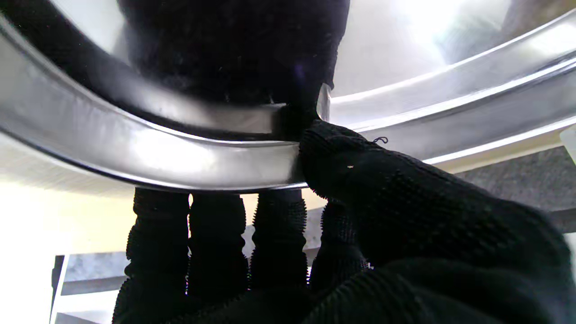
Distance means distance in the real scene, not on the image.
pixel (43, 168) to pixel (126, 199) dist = 6.6 cm
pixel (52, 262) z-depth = 42.8 cm
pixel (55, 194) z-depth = 14.6 cm
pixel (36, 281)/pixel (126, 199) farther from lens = Pixel (36, 281)
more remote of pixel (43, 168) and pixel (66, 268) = Pixel (66, 268)
